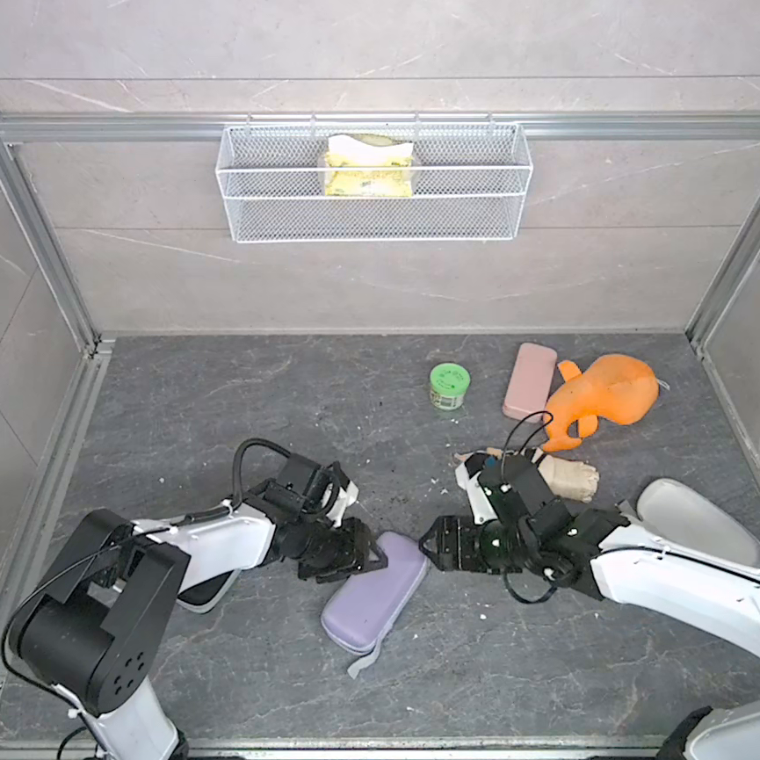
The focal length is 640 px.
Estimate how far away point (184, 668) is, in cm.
84.7
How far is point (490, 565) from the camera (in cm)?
76.6
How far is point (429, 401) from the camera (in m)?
1.13
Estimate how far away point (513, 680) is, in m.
0.84
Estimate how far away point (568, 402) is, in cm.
107.6
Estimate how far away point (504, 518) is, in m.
0.70
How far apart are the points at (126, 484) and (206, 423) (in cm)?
16.5
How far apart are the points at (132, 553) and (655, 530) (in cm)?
79.2
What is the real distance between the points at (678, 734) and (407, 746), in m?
0.32
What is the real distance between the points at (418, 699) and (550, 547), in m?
0.32
